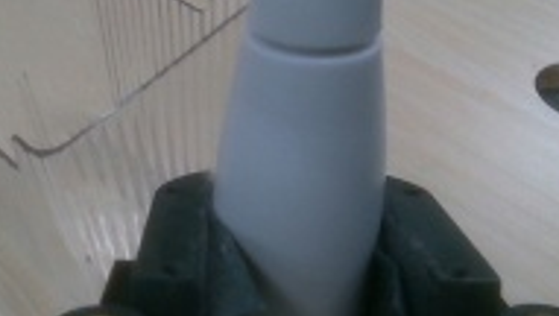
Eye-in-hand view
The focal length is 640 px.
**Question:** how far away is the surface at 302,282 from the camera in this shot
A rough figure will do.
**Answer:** 0.09 m

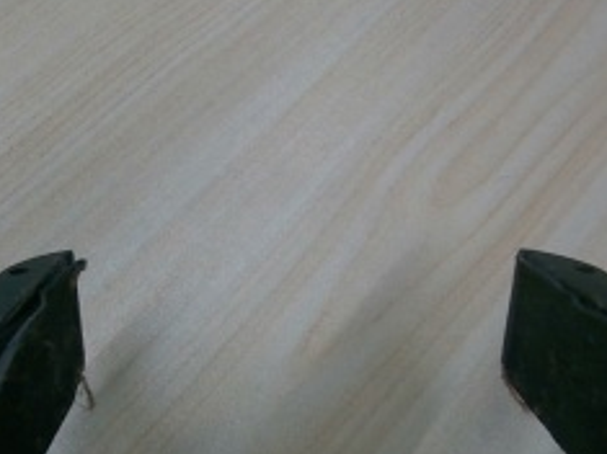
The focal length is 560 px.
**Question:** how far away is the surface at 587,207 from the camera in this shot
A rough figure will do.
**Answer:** 0.14 m

